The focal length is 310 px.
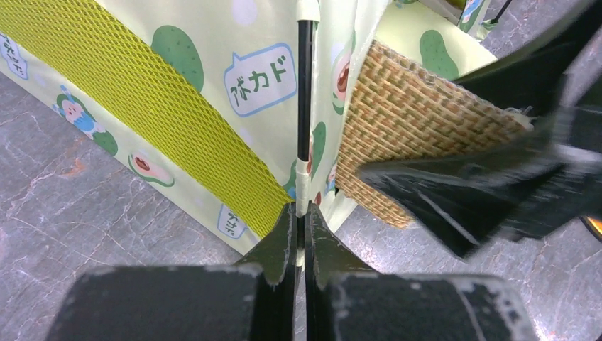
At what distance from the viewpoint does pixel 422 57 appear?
279mm

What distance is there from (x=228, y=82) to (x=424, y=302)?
13.7 centimetres

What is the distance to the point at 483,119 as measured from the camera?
141 mm

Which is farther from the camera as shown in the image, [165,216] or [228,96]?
[165,216]

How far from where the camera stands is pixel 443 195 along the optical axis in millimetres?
161

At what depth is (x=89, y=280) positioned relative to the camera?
3.3cm

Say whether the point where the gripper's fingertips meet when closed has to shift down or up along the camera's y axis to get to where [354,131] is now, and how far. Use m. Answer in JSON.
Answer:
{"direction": "up", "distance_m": 0.042}

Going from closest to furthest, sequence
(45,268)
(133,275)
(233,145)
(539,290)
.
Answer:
(133,275), (233,145), (45,268), (539,290)

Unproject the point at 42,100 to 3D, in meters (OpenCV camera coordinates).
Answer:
(-0.227, -0.061, 0.261)

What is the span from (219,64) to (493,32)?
0.38m

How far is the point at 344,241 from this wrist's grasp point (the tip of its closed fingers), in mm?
162

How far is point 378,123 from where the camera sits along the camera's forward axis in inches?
6.67

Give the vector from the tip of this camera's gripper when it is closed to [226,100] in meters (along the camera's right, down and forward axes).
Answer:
(-0.038, -0.054, 0.004)

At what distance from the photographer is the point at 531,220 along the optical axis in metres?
0.12

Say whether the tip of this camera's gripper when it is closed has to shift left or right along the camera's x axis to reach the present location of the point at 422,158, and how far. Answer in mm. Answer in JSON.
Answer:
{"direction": "right", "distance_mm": 65}

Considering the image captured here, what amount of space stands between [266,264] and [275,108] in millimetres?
82

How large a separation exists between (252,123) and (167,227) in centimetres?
16.6

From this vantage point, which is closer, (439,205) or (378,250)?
(439,205)

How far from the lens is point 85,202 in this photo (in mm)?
258

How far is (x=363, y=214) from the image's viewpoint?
30.6cm

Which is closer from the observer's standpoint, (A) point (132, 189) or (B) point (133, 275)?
(B) point (133, 275)

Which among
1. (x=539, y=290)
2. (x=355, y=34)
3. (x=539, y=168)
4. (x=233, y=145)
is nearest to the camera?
(x=539, y=168)

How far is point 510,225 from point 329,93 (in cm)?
9.9

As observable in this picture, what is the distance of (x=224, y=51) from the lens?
0.451 feet

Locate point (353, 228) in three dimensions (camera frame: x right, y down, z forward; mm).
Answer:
(47, 56, 302)

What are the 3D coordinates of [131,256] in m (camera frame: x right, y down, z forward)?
(-0.148, 0.072, 0.259)

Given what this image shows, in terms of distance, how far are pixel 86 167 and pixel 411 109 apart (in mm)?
267
